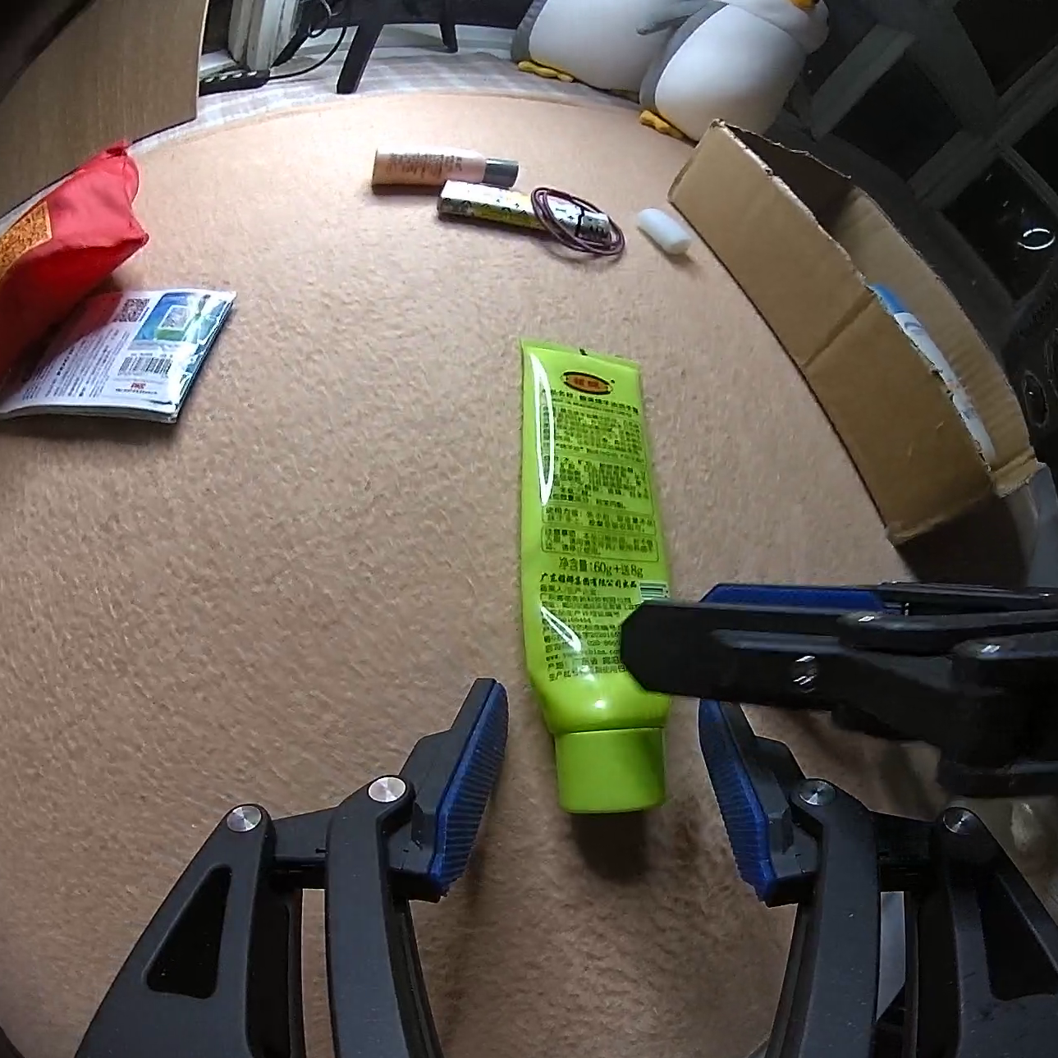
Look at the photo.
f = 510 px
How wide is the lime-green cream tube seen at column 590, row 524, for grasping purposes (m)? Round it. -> 0.04
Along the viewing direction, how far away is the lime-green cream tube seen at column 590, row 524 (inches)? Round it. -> 6
